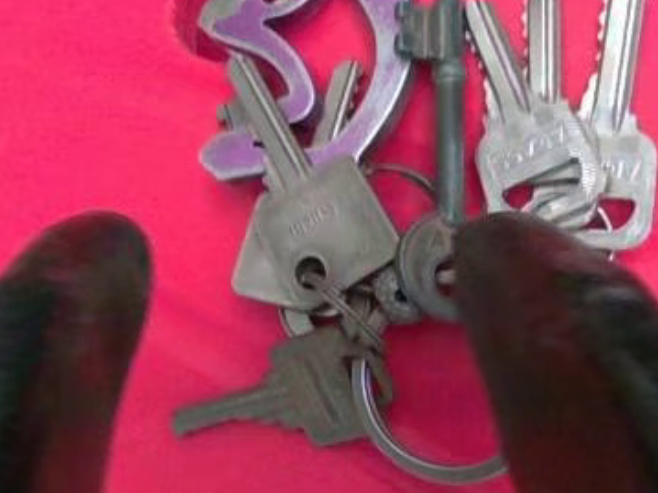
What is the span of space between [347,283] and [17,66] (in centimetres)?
12.9

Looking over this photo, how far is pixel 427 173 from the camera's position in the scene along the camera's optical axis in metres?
0.14

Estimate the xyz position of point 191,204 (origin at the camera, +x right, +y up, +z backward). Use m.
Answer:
(-0.032, 0.010, -0.167)

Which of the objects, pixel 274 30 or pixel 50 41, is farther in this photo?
pixel 50 41

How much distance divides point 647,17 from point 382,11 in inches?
1.94

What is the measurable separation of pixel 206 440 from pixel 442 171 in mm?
71

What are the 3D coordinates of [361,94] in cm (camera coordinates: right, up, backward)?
(0.6, 3.2, -15.4)

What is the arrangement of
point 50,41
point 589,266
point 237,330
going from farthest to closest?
point 50,41
point 237,330
point 589,266

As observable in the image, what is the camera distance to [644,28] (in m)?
0.13

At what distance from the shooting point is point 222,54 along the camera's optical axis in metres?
0.18

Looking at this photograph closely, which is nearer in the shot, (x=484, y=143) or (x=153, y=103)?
(x=484, y=143)

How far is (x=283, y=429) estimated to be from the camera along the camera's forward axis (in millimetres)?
142

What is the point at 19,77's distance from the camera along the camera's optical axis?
0.666 feet

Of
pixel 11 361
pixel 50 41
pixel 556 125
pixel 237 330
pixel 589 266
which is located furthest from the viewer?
pixel 50 41

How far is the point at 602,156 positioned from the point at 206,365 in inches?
3.38

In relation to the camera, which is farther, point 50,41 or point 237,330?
point 50,41

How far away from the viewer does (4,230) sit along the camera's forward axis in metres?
0.19

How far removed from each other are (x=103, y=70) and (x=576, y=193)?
0.12 meters

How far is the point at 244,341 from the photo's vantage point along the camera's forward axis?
15.2 cm

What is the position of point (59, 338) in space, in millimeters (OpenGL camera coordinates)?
(-26, -9, -70)

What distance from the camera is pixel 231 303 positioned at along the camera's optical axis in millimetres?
156

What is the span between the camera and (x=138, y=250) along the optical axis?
0.332 ft

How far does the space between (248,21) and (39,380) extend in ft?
0.39
